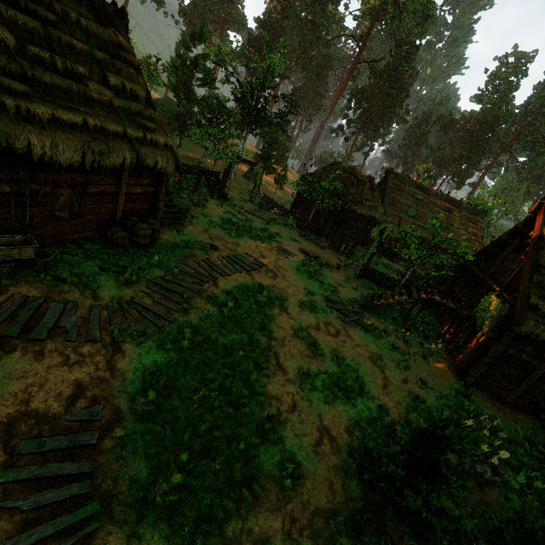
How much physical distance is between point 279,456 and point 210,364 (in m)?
2.89

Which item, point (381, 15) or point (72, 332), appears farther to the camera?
point (381, 15)

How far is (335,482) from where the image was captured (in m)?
6.52

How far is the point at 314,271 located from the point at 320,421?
926 cm

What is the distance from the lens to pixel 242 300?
10.7 metres

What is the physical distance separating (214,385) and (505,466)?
1050 centimetres

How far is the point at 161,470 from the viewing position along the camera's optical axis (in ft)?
17.5

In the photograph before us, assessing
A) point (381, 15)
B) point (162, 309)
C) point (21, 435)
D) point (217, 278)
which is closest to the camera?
point (21, 435)

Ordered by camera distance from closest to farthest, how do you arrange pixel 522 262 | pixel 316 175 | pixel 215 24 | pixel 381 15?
pixel 522 262 < pixel 316 175 < pixel 381 15 < pixel 215 24

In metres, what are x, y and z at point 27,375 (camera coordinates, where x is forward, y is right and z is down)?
(5.40, -4.85, 2.05)

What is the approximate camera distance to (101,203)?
398 inches

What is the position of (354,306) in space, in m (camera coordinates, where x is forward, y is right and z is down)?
(13.88, 4.18, 1.76)

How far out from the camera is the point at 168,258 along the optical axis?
11422 millimetres

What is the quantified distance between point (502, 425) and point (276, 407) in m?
9.46

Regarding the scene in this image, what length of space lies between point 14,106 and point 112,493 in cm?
893

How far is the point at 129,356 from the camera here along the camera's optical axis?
673 centimetres

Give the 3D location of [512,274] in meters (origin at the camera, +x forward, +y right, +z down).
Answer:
(12.83, 11.28, 0.10)

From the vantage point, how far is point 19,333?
6.03m

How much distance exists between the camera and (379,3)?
1715 inches

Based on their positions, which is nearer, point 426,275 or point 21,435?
point 21,435

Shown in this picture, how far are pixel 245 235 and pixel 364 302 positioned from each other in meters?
8.07

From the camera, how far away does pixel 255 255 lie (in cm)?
1506

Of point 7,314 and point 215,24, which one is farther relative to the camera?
point 215,24
